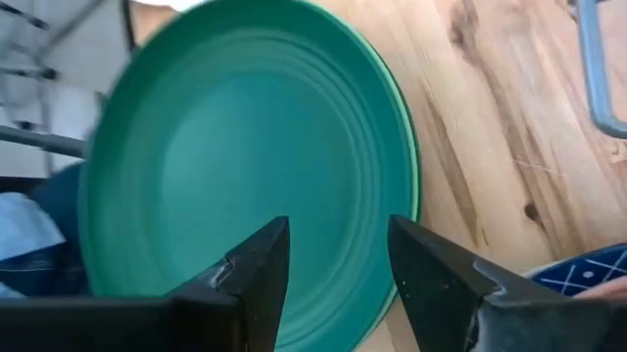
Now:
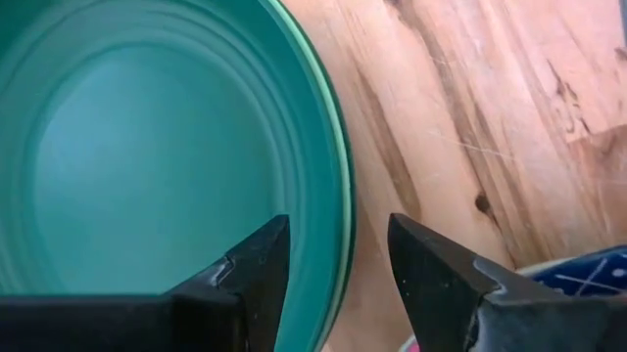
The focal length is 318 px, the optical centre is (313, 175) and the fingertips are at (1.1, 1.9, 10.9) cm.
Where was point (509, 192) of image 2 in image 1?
[556, 202]
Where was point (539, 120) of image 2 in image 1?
[585, 143]
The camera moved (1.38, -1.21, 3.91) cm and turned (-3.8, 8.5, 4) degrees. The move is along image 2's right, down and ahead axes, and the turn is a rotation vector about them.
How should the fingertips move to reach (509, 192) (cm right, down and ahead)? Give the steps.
Same point in image 1: (556, 202)
Lens distortion: small
Corrected for the turn = (556, 202) rotated by (3.8, -8.5, -4) degrees = (489, 165)
Parallax in y = 165 - 192 = -27 px
Pixels from centre = 165 - 175 = -10 px
Depth = (focal length * move down - pixels from centre * move ahead) / parallax = (318 * (-1.21) - (-10) * 3.91) / (-27) = (-384.78 - (-39.1)) / (-27) = -345.68 / (-27) = 12.8 cm
Right of the camera = (x - centre x) * depth / focal length = (509 - 313) * 12.8 / 318 = 7.9 cm
Down from the camera = (y - centre y) * depth / focal length = (192 - 175) * 12.8 / 318 = 0.7 cm
From the fingertips = (right, down, depth) - fingertips = (7.9, 0.7, 12.8) - (1.1, 1.9, 10.9) = (6.8, -1.2, 1.9) cm
Between the fingers? no
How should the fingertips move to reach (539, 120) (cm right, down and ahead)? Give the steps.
Same point in image 1: (585, 143)
Lens distortion: small
Corrected for the turn = (585, 143) rotated by (3.8, -8.5, -4) degrees = (511, 110)
Parallax in x = 511 - 539 = -28 px
Pixels from centre = 511 - 313 = 198 px
Depth = (focal length * move right - pixels from centre * move ahead) / parallax = (318 * 1.38 - 198 * 3.91) / (-28) = (438.84 - 774.18) / (-28) = -335.34 / (-28) = 12.0 cm
Right of the camera = (x - centre x) * depth / focal length = (539 - 313) * 12.0 / 318 = 8.5 cm
Down from the camera = (y - centre y) * depth / focal length = (120 - 175) * 12.0 / 318 = -2.1 cm
From the fingertips = (right, down, depth) - fingertips = (8.5, -2.1, 12.0) - (1.1, 1.9, 10.9) = (7.4, -4.0, 1.1) cm
Between the fingers? no
